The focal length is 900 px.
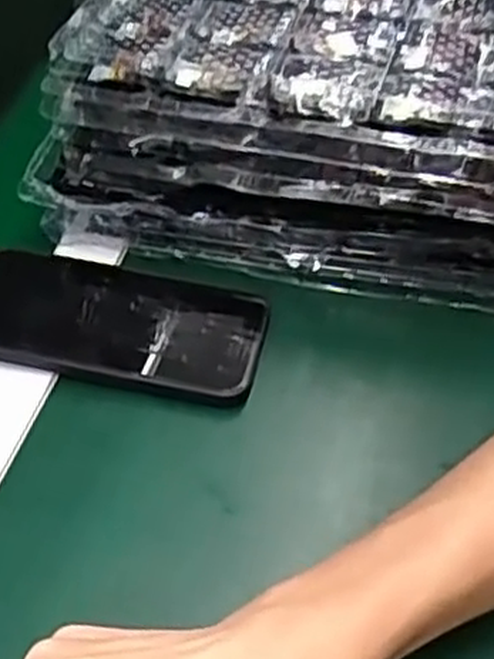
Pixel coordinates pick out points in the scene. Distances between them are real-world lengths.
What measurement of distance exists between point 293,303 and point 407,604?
0.23 meters

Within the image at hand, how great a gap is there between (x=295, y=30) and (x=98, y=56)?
110mm

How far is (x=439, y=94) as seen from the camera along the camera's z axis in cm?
46.3

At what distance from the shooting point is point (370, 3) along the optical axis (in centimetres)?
52.7

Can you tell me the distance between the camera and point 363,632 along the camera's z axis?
1.031 ft

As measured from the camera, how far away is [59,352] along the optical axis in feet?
1.51

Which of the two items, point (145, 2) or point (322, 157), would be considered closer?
point (322, 157)

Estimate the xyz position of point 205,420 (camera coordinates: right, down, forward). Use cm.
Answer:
(-2.1, 4.6, 44.9)

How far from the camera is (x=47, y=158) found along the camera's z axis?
1.710 ft

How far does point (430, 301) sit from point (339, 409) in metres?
0.09

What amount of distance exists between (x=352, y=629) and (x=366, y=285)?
9.11 inches

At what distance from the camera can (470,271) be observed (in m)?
0.49

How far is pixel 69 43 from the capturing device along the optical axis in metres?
0.47

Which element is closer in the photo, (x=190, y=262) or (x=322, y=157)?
(x=322, y=157)

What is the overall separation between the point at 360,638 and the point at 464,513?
0.07 metres

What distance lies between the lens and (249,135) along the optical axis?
469 millimetres

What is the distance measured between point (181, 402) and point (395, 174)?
15.5 centimetres

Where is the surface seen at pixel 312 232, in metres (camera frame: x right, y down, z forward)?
(0.034, -0.051, 0.490)

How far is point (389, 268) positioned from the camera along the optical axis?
0.50 metres

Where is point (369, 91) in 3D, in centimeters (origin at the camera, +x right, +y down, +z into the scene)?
(5.8, -11.3, 45.3)
